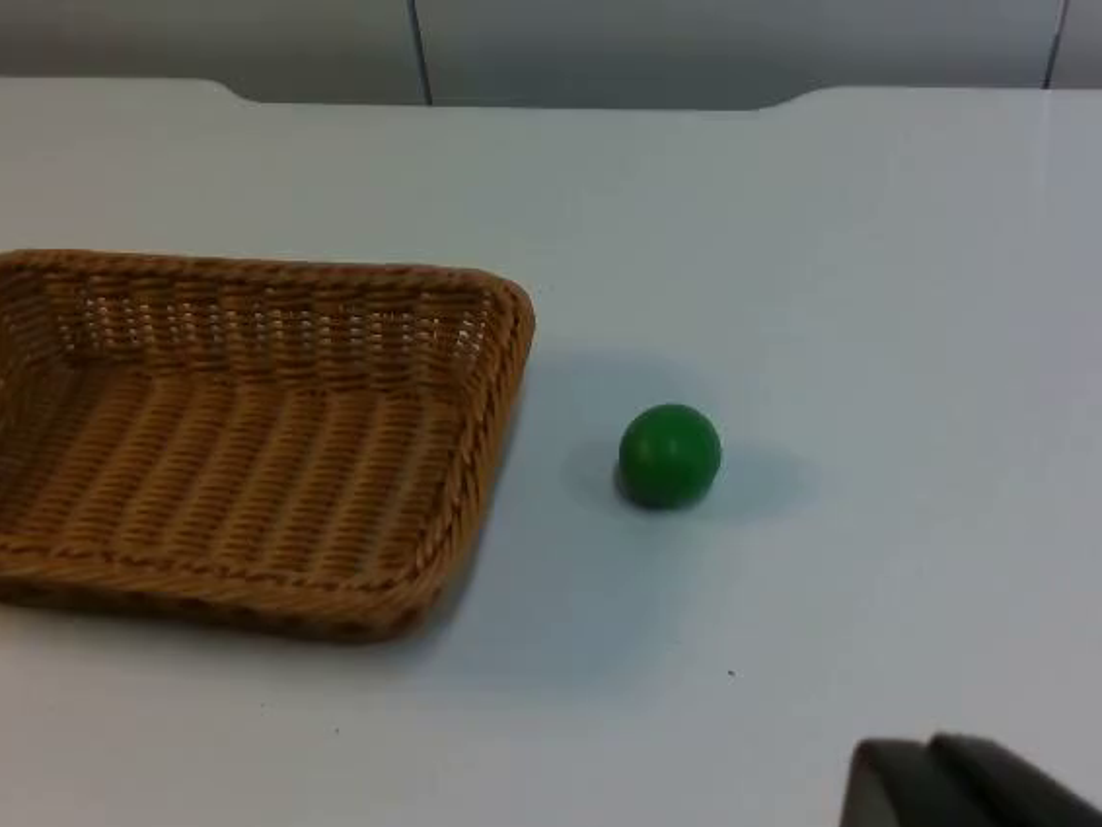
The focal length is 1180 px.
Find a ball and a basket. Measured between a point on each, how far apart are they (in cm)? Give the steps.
Ball: pixel (668, 458), depth ≈ 49.5 cm
Basket: pixel (248, 269), depth ≈ 57.4 cm
Gap across the image ≈ 21.3 cm
Depth gap = 57.4 − 49.5 = 7.9 cm
Total distance = √(gap across the image² + depth gap²) = √(21.3² + 7.9²) = 22.7 cm
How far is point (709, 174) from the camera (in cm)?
68.9
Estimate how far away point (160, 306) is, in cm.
59.4
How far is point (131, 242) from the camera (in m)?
0.713
